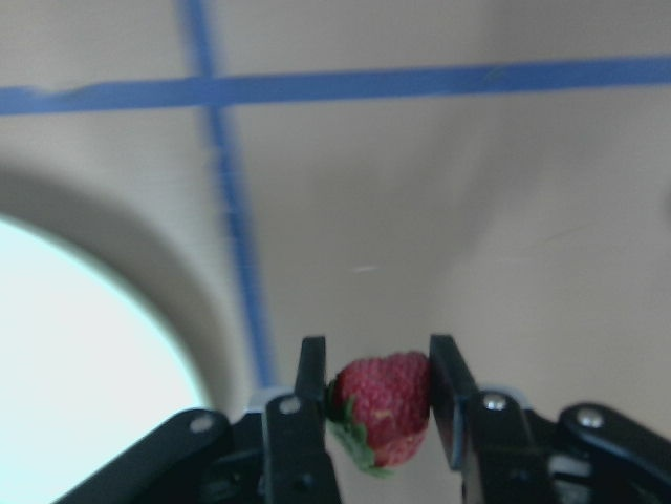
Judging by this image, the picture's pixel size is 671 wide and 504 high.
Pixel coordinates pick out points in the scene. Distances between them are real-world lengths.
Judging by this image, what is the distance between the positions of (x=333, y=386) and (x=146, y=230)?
0.319 ft

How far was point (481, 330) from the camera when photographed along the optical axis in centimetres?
20.3

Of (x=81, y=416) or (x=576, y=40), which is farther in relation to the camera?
(x=81, y=416)

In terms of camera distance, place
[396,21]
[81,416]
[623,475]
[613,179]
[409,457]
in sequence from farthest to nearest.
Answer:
1. [81,416]
2. [613,179]
3. [396,21]
4. [409,457]
5. [623,475]

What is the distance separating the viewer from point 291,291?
0.197 meters

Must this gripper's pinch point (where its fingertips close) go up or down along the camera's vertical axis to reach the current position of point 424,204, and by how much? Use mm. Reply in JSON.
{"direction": "up", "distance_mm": 56}

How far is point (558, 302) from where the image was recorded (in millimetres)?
199

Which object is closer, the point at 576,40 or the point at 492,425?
the point at 492,425

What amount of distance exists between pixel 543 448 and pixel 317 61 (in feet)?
0.430

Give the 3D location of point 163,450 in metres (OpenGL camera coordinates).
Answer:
(-0.035, -0.039, -0.095)

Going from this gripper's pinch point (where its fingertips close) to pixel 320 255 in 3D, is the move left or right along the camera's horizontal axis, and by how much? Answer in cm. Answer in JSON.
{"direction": "left", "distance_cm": 2.1}

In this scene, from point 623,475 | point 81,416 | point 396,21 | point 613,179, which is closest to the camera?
point 623,475

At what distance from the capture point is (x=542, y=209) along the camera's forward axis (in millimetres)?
184

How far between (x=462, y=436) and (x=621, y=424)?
3.4cm

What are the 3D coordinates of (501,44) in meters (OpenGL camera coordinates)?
(0.052, 0.068, -0.162)

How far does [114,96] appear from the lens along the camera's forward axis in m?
0.167

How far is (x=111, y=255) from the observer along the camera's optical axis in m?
0.186

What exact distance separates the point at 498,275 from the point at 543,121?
0.198 feet

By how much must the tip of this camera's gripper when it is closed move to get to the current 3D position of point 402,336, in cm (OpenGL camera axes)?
(1.3, 0.3, -4.5)

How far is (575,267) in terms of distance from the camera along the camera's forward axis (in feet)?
0.633

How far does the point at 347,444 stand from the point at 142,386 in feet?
0.365

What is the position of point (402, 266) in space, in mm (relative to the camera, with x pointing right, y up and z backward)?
(23, -6, -192)

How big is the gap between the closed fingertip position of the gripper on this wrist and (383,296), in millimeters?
44

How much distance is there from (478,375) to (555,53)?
0.130m

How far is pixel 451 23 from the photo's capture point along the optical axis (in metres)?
0.159

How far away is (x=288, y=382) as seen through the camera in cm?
21.3
